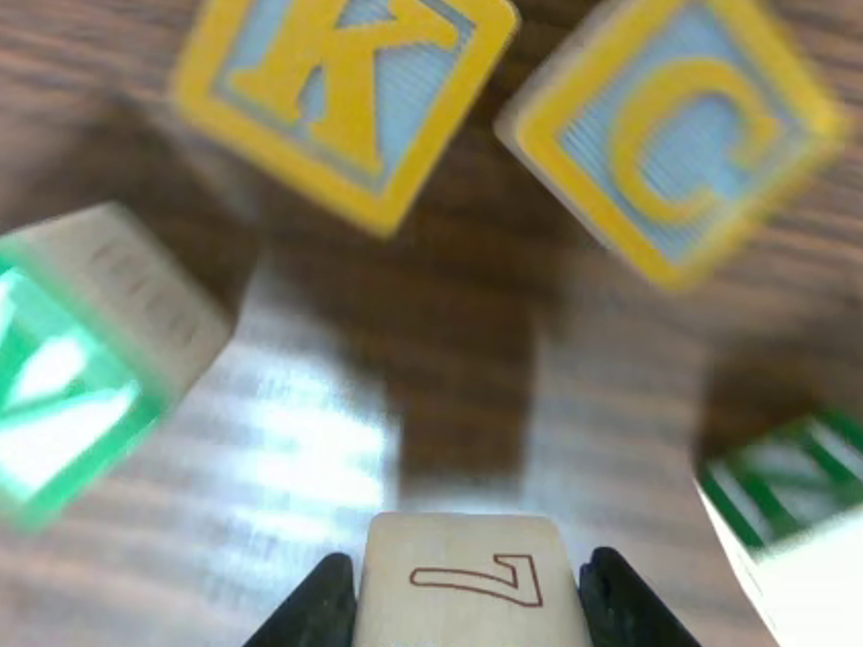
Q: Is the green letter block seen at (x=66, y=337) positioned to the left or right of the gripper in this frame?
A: The lateral correction needed for the green letter block seen at (x=66, y=337) is to the left.
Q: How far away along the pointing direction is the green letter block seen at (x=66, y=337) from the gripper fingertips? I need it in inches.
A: Depth-wise, along the approach, the green letter block seen at (x=66, y=337) lies in front of the fingers by 0.2 in.
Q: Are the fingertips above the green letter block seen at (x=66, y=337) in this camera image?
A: No.
